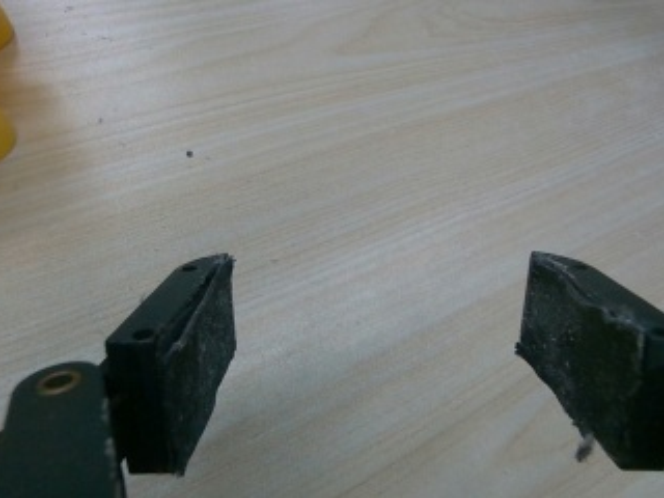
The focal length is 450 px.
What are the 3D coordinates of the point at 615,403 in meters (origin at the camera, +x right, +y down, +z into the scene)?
(0.045, 0.025, 0.070)

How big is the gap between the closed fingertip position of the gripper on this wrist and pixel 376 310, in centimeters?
3.5

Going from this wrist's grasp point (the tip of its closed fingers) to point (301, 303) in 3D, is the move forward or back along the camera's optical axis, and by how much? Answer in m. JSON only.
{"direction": "forward", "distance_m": 0.030}

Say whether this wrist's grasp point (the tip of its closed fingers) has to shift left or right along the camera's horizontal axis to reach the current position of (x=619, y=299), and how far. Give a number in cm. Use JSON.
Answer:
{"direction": "right", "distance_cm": 3.5}

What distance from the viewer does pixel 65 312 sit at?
0.130m

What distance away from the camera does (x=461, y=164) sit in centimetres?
18.8

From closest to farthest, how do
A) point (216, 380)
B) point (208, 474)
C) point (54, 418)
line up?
point (54, 418)
point (216, 380)
point (208, 474)

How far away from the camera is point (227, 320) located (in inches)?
3.76

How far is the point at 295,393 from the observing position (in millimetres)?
128

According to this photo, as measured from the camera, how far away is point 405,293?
0.495 feet

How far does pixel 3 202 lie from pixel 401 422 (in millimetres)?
141

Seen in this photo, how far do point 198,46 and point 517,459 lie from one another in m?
0.203

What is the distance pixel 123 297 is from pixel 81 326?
0.043 feet

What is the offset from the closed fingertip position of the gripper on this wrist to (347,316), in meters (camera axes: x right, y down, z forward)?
(-0.008, 0.014, 0.030)

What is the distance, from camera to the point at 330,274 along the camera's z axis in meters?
0.150

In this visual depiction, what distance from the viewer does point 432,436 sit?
5.00 inches

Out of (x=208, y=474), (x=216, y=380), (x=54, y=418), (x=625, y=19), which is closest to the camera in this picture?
(x=54, y=418)

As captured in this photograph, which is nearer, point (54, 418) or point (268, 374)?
point (54, 418)

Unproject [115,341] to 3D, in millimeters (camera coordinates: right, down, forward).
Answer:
(-30, 13, 63)

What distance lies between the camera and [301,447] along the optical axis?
121 millimetres

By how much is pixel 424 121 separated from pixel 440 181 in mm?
35

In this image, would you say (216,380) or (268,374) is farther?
(268,374)

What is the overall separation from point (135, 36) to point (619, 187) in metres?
0.224

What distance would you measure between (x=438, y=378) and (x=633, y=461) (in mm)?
70

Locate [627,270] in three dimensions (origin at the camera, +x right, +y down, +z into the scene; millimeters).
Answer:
(116, 9, 172)

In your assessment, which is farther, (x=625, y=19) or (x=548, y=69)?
(x=625, y=19)

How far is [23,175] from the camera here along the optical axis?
0.499 feet
